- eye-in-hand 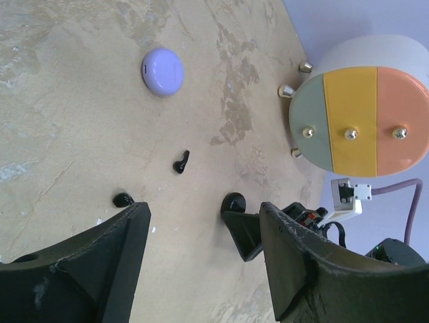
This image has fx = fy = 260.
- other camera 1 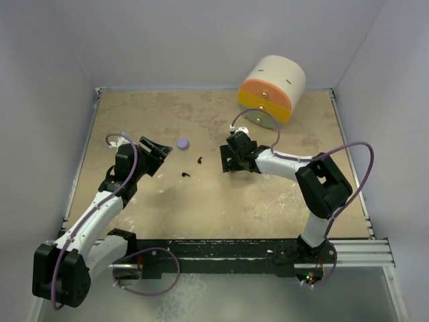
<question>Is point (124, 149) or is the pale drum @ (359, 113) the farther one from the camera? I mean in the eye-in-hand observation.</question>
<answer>the pale drum @ (359, 113)</answer>
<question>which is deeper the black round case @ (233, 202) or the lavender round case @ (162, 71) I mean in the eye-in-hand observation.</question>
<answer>the black round case</answer>
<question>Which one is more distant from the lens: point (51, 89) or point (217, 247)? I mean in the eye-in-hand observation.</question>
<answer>point (217, 247)</answer>
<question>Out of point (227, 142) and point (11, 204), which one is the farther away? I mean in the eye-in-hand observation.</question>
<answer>point (227, 142)</answer>
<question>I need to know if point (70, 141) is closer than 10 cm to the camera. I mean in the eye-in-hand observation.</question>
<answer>no</answer>
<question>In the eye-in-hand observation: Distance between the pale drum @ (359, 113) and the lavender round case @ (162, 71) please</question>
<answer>34.7 cm</answer>
